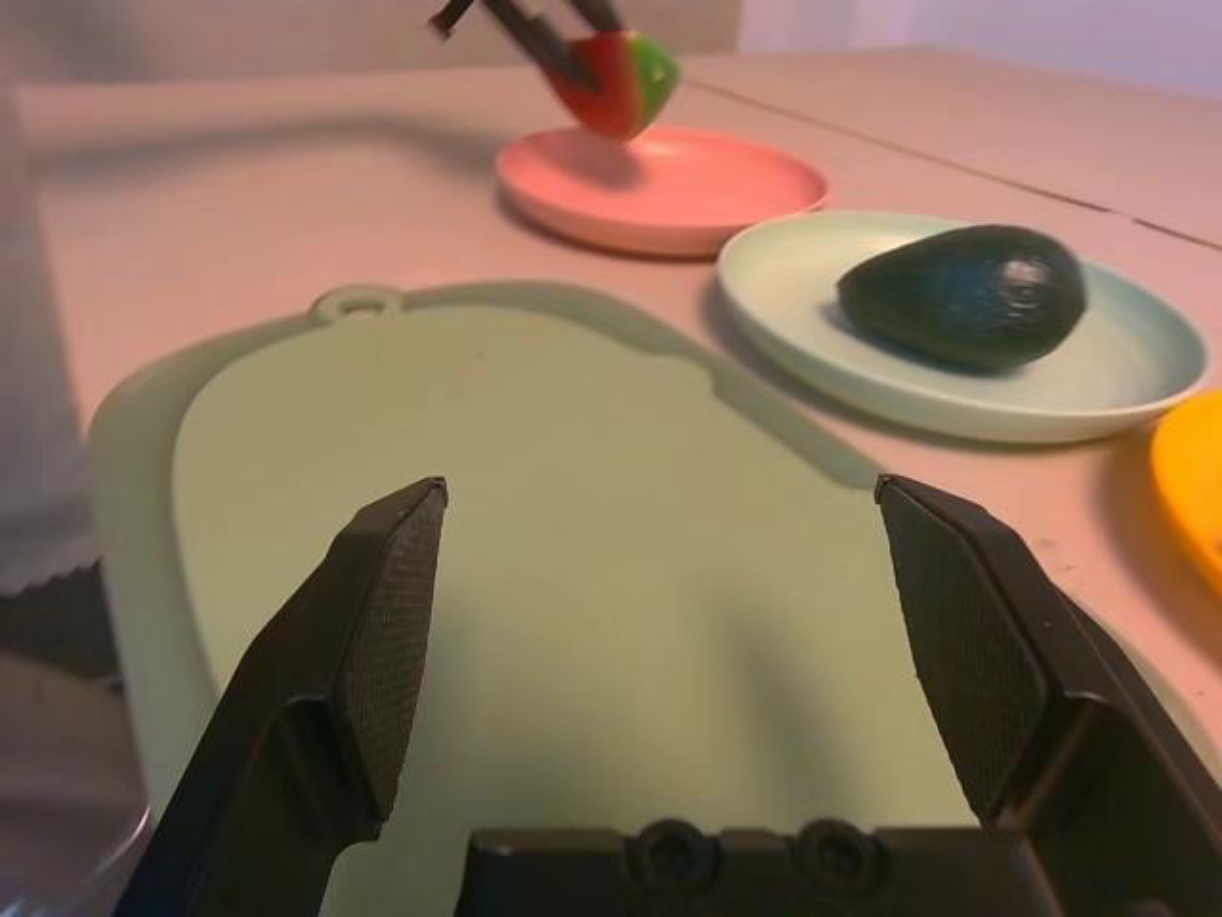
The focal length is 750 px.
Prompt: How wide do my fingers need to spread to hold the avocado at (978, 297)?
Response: I'd put it at 4.9 cm.

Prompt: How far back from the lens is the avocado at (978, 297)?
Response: It's 25.9 cm away.

